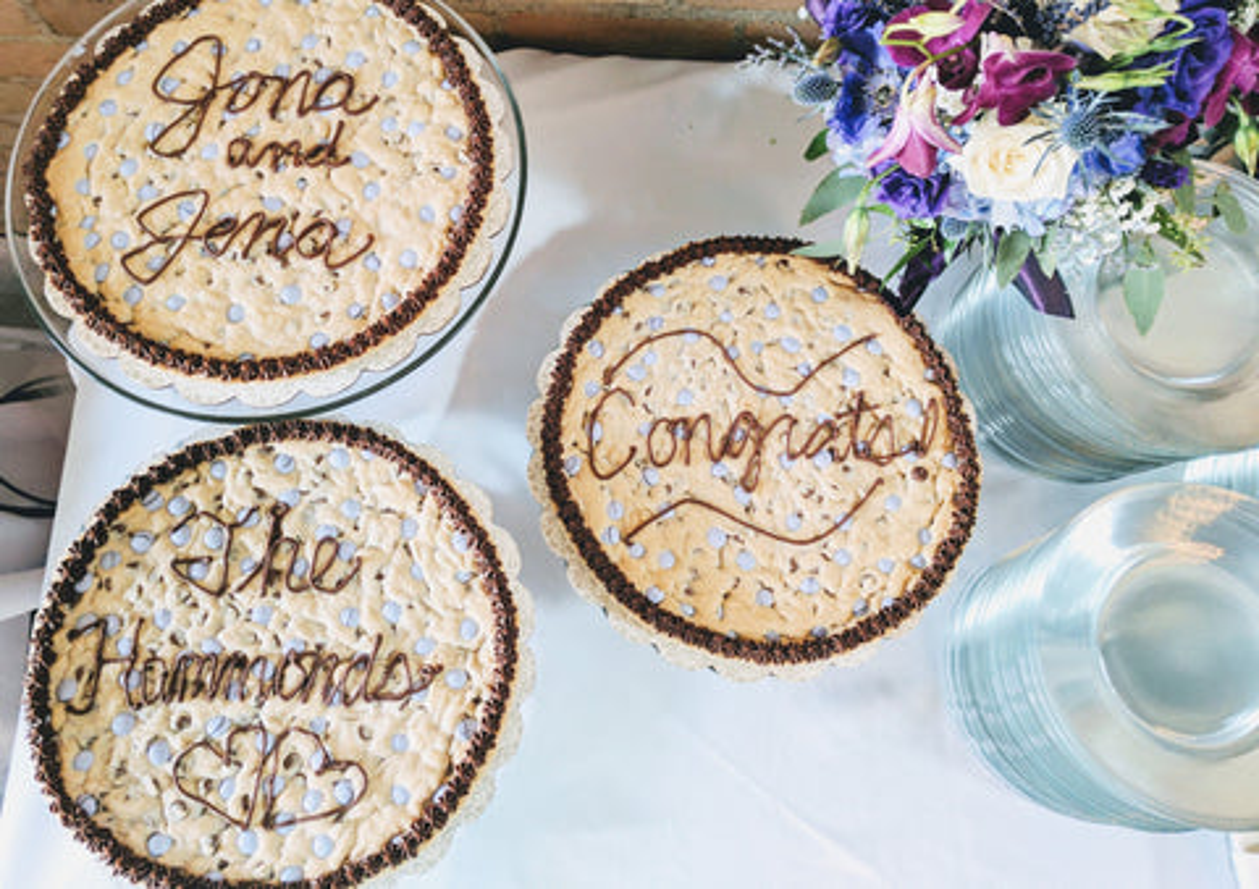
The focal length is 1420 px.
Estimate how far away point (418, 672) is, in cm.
92.2
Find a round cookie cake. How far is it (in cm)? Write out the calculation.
Pixel: (751, 460)
Edge pixels: (567, 339), (940, 580)
Apparent size = sqrt((940 - 567)**2 + (580 - 339)**2) = 444 px
True size ~ 30.0 cm
Depth = focal length * true size / apparent size = 1420 * 30.0 / 444 = 95.9 cm
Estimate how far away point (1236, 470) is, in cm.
98.2
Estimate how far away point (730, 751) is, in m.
1.012
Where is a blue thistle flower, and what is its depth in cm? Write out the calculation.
Pixel: (1102, 132)
Edge pixels: (1047, 108), (1144, 153)
Apparent size = sqrt((1144 - 1047)**2 + (153 - 108)**2) = 107 px
True size ~ 5.7 cm
Depth = focal length * true size / apparent size = 1420 * 5.7 / 107 = 75.6 cm
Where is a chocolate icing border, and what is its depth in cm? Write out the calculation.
Pixel: (683, 625)
Edge pixels: (562, 352), (940, 583)
Apparent size = sqrt((940 - 562)**2 + (583 - 352)**2) = 443 px
True size ~ 29.4 cm
Depth = focal length * true size / apparent size = 1420 * 29.4 / 443 = 94.2 cm
